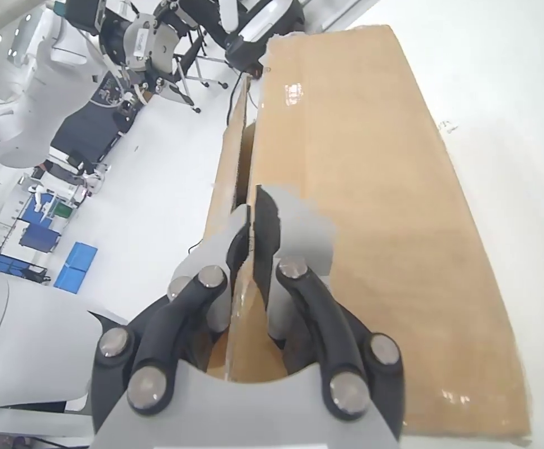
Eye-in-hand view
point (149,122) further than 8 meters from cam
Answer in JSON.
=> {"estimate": false}
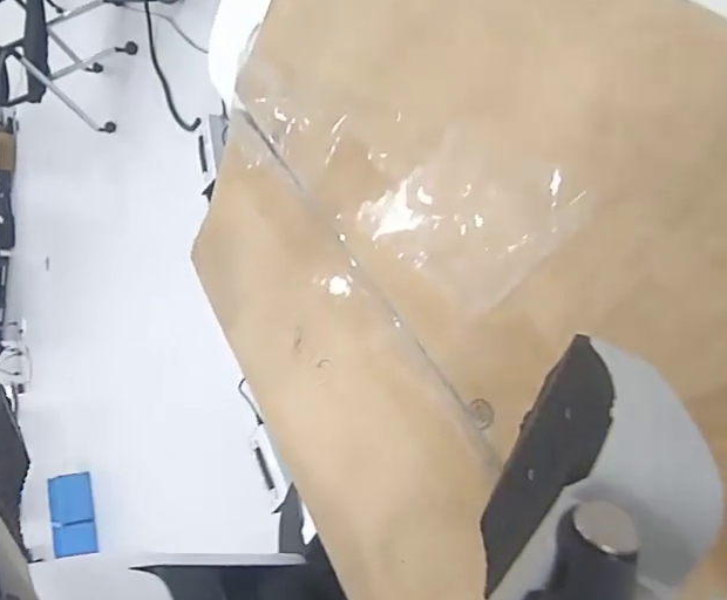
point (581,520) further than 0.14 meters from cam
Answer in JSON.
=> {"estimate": false}
